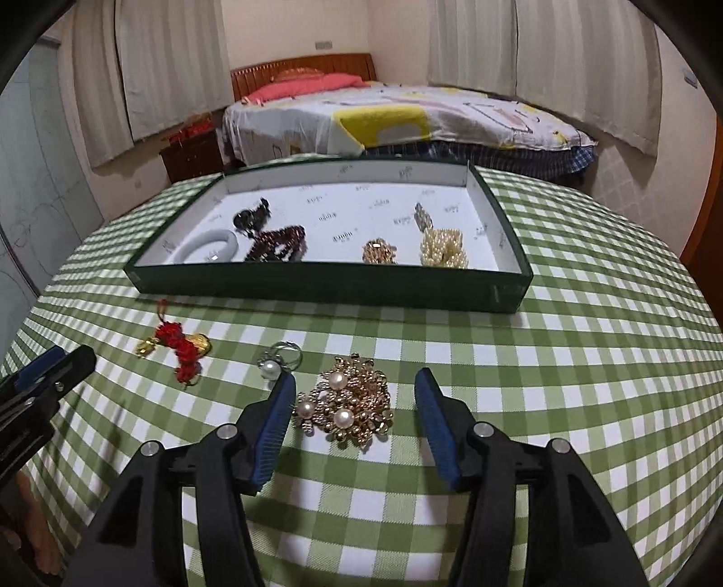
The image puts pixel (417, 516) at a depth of 9.1 cm.
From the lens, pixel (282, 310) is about 17.9 cm away.
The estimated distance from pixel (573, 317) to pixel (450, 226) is 13.2 cm.
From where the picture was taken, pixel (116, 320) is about 19.1 cm away.
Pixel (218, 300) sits 19.3 cm from the camera.
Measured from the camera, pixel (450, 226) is 23.0 cm away.
